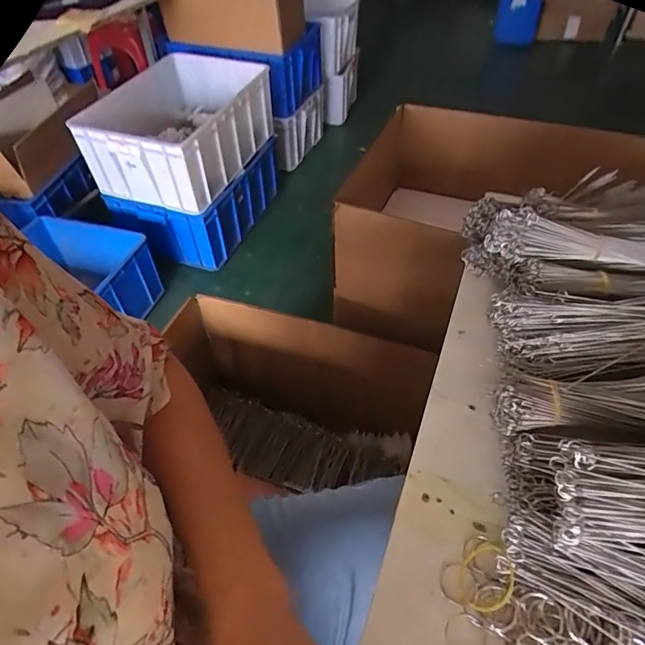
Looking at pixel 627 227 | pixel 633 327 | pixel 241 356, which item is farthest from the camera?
pixel 241 356

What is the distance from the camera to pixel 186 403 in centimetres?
35.4

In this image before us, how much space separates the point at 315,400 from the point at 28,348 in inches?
32.52

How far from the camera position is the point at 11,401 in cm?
18.5

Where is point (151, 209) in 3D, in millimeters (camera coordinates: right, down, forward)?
(-552, -365, 1438)

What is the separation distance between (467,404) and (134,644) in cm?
29.4

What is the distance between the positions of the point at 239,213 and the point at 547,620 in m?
1.50

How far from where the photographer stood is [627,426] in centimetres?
32.0

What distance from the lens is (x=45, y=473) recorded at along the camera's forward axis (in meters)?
0.18

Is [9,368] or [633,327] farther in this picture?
[633,327]

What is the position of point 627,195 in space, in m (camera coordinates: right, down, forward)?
(0.330, -0.138, 0.482)

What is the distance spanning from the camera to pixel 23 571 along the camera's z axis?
16.1 centimetres

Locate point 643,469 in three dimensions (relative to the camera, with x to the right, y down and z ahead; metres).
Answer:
(0.196, 0.090, 0.271)

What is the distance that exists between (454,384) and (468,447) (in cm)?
6.3

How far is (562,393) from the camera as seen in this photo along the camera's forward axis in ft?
1.11

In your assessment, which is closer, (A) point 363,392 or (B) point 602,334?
(B) point 602,334

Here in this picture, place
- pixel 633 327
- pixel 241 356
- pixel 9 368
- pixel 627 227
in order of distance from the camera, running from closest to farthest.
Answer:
pixel 9 368, pixel 633 327, pixel 627 227, pixel 241 356

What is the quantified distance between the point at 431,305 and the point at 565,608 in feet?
1.85

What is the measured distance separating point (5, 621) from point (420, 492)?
0.27 m

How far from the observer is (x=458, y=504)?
0.33m

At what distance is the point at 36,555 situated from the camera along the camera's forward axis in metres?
0.17

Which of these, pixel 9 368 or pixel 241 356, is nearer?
pixel 9 368

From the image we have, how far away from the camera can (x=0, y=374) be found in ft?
0.60
